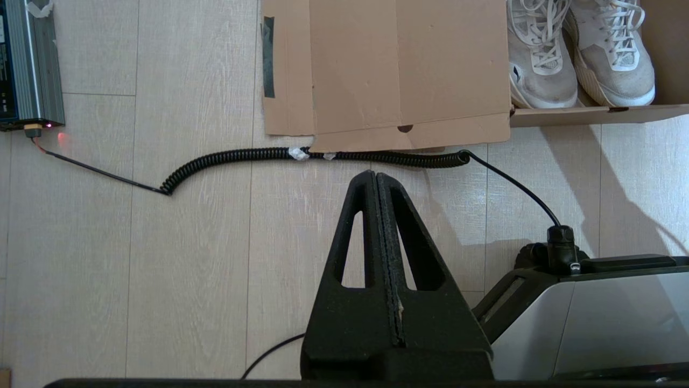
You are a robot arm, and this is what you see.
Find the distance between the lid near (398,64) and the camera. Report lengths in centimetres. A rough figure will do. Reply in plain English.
The lid near (398,64) lies at roughly 57 centimetres from the camera.
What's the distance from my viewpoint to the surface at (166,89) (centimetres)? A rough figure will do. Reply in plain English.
The camera's distance to the surface at (166,89) comes out to 61 centimetres.
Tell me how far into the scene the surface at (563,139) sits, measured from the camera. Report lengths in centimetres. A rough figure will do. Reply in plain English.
The range from the camera to the surface at (563,139) is 62 centimetres.
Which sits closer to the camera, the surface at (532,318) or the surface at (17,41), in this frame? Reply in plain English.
Between the surface at (17,41) and the surface at (532,318), the nearer to the camera turns out to be the surface at (532,318).
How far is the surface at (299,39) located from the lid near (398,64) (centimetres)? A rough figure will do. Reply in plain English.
The 3D distance between the surface at (299,39) and the lid near (398,64) comes to 18 centimetres.
